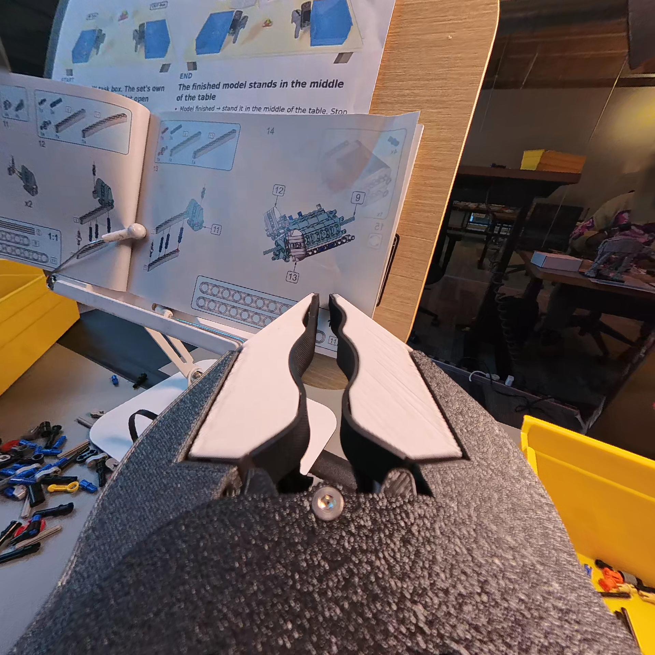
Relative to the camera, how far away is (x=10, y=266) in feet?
1.385

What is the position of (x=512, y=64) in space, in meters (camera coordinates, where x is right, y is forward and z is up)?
(1.729, 2.563, 2.452)

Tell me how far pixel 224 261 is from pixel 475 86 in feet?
0.513

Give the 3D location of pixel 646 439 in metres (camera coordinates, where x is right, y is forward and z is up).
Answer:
(0.270, 0.232, -0.095)

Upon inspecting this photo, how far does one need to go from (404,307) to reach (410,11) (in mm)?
144

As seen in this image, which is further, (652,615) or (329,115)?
(652,615)

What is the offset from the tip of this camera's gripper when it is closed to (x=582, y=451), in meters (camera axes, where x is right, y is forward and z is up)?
(0.186, 0.048, -0.105)

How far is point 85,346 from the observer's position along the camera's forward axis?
413 mm

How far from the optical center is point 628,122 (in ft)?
7.629

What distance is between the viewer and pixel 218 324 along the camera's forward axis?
0.172m

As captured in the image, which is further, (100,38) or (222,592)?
(100,38)

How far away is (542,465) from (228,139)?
0.325 meters

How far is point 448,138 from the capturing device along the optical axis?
0.131m

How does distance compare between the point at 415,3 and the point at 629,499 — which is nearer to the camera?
the point at 415,3

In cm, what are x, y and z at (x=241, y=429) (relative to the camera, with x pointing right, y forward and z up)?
(-2.2, 7.0, -2.6)

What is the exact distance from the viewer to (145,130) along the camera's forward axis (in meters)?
0.189

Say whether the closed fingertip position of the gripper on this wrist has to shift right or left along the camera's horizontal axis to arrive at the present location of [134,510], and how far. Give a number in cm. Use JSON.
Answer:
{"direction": "left", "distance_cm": 3.8}

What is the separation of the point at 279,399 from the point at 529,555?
0.061 meters

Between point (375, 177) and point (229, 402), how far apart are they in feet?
0.404

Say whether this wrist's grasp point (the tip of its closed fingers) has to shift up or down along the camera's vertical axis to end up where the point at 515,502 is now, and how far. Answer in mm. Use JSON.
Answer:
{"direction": "down", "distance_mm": 50}

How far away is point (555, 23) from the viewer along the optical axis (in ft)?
7.730

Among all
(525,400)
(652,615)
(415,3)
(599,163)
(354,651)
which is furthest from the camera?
(599,163)

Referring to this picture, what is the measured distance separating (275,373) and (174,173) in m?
0.173

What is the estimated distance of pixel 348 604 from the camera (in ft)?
0.133

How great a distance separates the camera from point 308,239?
15.1cm

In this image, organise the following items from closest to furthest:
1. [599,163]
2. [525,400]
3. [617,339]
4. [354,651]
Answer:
[354,651] < [525,400] < [617,339] < [599,163]

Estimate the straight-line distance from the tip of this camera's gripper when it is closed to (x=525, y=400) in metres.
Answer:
1.691
